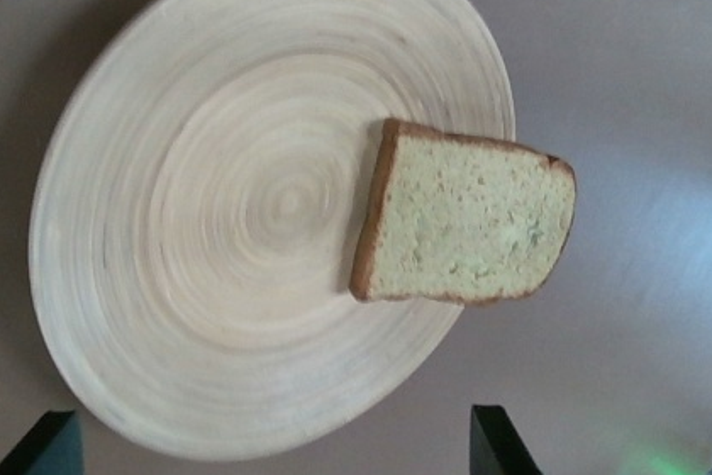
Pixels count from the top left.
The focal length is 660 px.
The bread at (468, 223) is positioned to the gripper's right.
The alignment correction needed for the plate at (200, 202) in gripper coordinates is 5.4 cm left and 2.9 cm up.
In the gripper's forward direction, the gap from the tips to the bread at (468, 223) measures 25.6 cm.
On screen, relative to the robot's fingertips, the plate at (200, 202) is higher.
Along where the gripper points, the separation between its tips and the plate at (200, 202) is 19.0 cm.
